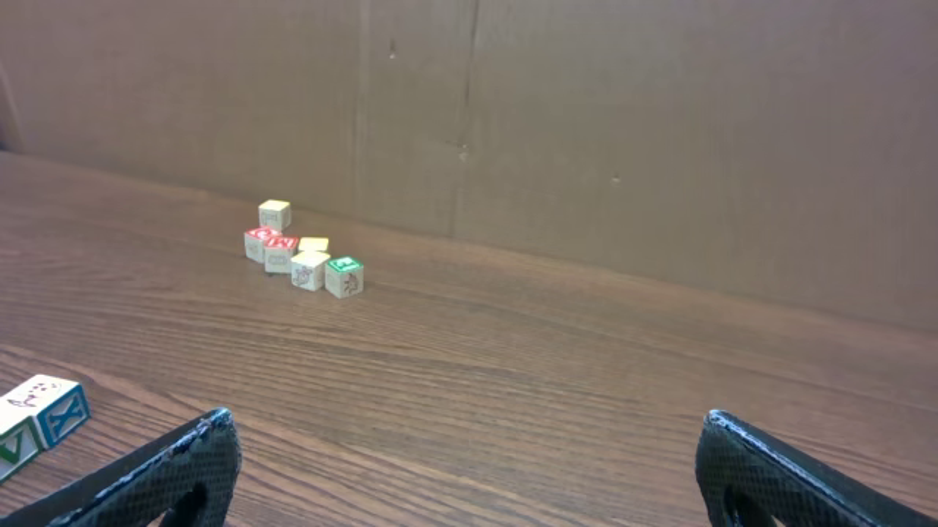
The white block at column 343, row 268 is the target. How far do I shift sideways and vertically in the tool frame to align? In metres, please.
It's 0.124 m to the left and 0.133 m down in the gripper's frame.
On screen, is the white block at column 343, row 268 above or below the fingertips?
In the image, the white block at column 343, row 268 is above the fingertips.
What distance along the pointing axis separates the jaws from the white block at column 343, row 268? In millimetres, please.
Close to 358 mm.
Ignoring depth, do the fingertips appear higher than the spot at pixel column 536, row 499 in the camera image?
Yes.
